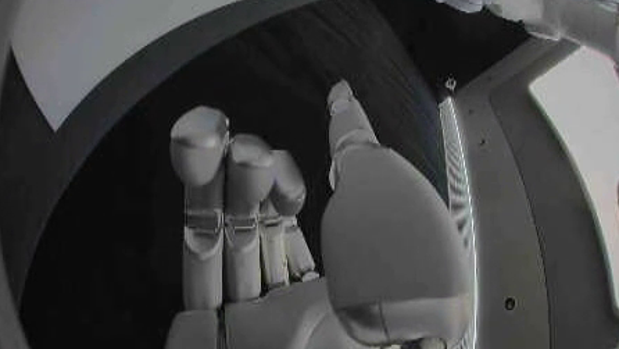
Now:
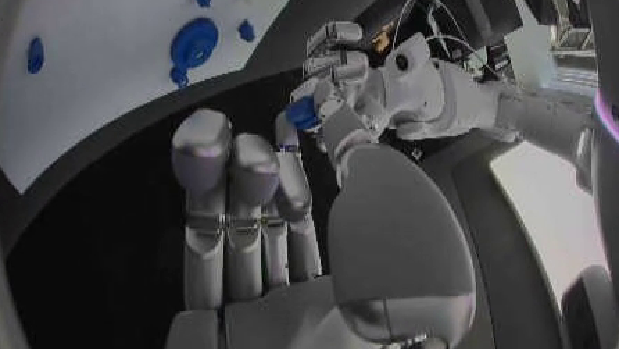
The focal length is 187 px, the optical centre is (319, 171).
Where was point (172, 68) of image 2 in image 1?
out of view
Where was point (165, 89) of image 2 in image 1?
out of view
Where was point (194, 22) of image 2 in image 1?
out of view
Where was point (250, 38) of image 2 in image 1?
out of view
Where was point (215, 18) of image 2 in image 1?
out of view
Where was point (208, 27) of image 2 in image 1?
out of view
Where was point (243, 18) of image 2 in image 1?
out of view
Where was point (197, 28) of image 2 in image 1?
out of view
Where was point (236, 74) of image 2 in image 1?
out of view
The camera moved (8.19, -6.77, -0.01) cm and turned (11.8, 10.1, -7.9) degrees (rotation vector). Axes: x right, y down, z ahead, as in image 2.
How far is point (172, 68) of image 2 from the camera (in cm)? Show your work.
In image 1: out of view, so can't triangulate
Depth by eye ≈ 17.9 cm
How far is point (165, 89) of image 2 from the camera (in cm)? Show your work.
In image 1: out of view, so can't triangulate
Depth by eye ≈ 19.7 cm
